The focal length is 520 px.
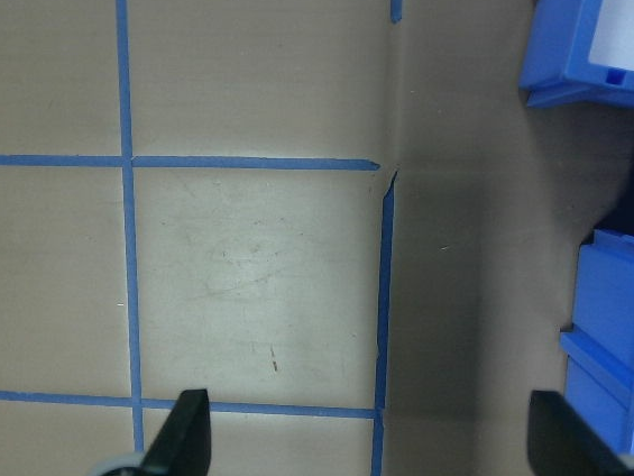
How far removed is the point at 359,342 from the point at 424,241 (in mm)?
113

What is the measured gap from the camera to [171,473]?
11.0 centimetres

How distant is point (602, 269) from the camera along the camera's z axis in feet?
1.369

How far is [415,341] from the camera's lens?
0.483 m

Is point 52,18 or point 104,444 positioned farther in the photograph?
point 104,444

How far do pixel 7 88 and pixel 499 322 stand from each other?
19.61 inches

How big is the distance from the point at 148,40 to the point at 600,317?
447mm

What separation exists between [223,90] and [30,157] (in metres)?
0.193

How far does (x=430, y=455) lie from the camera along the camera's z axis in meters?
0.501

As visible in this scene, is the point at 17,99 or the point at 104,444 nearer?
the point at 17,99

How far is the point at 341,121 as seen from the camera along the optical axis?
1.496 ft

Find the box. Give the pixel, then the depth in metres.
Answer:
[581, 34], 0.318 metres

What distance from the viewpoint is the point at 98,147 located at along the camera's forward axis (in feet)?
1.559

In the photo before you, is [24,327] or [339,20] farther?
[24,327]

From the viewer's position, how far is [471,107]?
44.6cm

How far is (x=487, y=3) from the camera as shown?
43.2 cm

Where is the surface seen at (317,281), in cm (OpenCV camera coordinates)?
(0.0, 4.0, 48.1)

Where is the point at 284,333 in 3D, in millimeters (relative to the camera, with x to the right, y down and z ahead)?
(-31, 91, 492)
